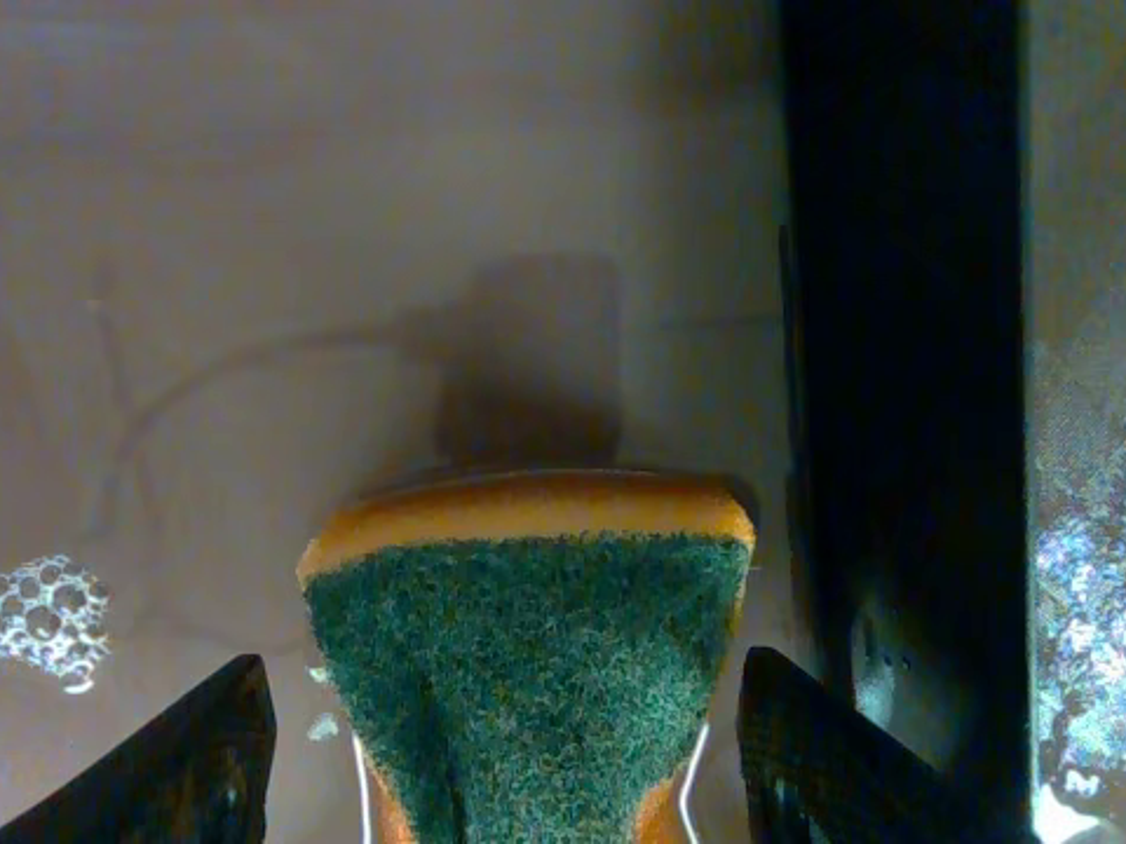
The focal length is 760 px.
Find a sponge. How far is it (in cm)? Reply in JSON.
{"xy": [521, 596], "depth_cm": 8.5}
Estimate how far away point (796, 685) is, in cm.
8.1
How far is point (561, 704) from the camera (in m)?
0.084
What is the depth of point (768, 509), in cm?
11.4
